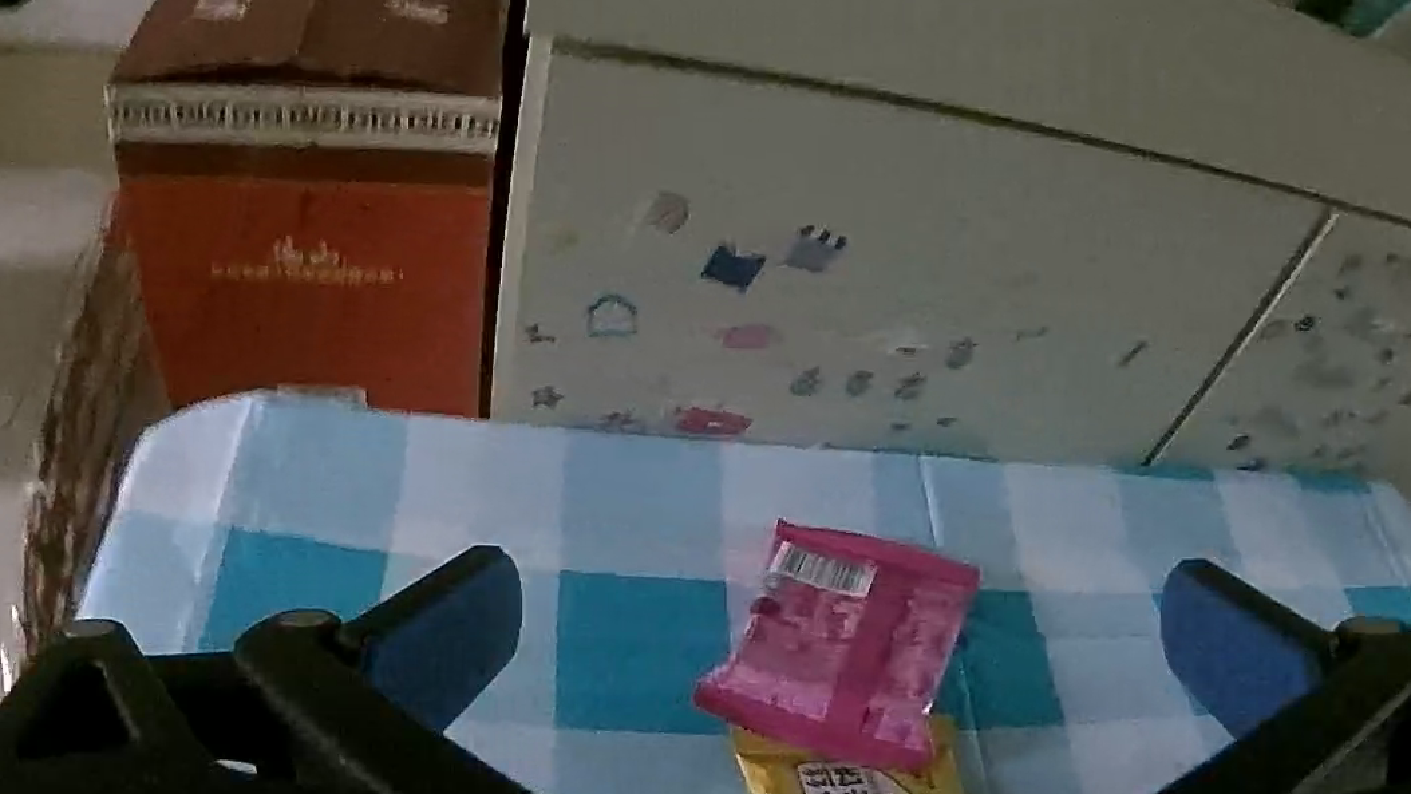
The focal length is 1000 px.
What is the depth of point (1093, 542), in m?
0.368
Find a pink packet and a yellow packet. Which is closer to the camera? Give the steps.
Pink packet: pixel (838, 643), depth ~ 28.6 cm
Yellow packet: pixel (853, 789), depth ~ 25.5 cm
Compare the depths: 25.5 < 28.6
Closer: yellow packet
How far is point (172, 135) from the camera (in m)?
0.395
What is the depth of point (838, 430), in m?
0.359
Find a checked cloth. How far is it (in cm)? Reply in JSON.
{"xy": [336, 481], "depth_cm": 29.0}
